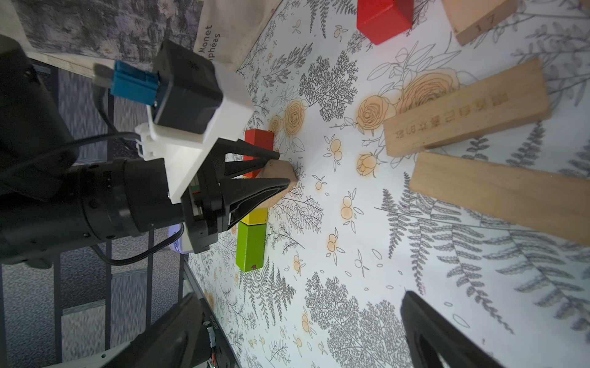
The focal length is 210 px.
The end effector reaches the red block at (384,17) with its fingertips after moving 57 mm to the right, 121 mm up and 111 mm forward.
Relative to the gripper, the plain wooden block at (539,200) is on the right.
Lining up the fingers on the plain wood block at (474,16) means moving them 93 mm to the right and 115 mm up.
